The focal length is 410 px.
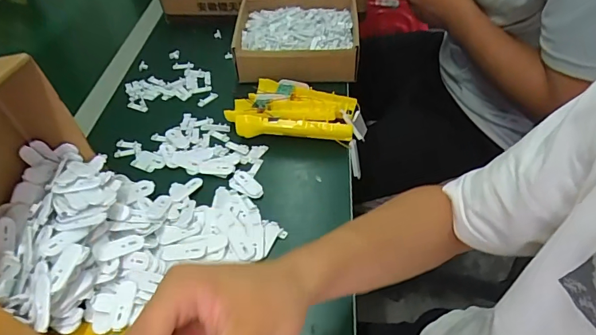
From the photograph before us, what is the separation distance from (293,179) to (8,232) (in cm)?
31.2

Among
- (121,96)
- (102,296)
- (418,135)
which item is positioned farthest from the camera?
(418,135)

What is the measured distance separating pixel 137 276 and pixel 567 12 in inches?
21.77

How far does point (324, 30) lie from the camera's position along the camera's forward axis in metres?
0.691

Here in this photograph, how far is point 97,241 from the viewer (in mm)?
427

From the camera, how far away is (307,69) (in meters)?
0.641

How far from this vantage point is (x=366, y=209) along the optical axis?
2.481ft

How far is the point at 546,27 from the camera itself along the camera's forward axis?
1.659ft

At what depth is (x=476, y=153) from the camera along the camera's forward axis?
85.1cm

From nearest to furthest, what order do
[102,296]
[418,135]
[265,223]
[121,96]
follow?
1. [102,296]
2. [265,223]
3. [121,96]
4. [418,135]

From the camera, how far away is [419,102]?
2.754ft

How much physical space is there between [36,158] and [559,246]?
50.3 centimetres

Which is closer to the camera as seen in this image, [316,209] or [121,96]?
[316,209]

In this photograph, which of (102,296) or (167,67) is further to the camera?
(167,67)

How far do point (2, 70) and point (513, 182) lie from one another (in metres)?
0.470

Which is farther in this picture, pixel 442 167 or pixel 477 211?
pixel 442 167

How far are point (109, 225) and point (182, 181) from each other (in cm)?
11.8

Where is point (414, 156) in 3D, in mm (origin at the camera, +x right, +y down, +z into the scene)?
(243, -22, 852)

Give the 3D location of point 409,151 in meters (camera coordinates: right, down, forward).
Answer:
(0.233, -0.034, 0.851)

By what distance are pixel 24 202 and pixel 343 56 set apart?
46.2cm

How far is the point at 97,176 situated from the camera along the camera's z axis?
1.483ft

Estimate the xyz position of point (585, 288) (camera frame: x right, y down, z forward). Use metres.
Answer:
(0.199, 0.084, 0.282)

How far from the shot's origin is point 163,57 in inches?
27.85
